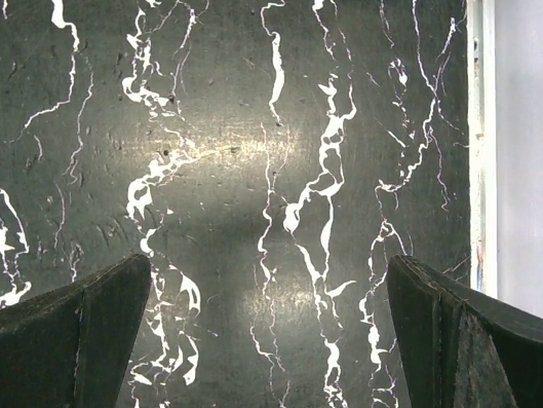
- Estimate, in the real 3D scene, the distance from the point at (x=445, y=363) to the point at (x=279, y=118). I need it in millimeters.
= 219
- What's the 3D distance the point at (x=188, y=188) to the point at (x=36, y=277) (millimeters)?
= 117
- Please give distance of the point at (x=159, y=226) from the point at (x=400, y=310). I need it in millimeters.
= 194
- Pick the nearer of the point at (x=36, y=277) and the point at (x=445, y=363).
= point at (x=445, y=363)
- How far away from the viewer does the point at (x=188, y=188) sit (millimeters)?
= 282
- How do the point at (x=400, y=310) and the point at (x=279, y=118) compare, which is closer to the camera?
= point at (x=400, y=310)
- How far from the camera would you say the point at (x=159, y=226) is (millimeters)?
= 281
